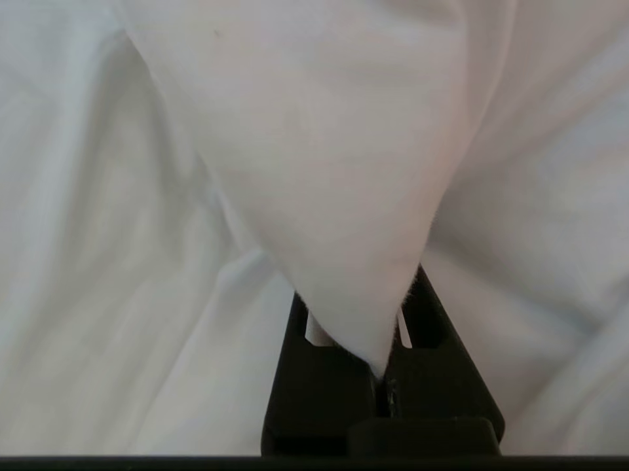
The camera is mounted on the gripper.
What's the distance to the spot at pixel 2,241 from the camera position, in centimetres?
14.8
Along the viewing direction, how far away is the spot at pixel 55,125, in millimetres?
140
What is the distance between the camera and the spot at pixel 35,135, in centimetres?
14.1
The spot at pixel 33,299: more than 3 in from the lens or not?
yep
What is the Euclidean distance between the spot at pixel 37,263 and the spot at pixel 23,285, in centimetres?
1.0
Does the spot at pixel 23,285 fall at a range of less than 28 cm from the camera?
yep
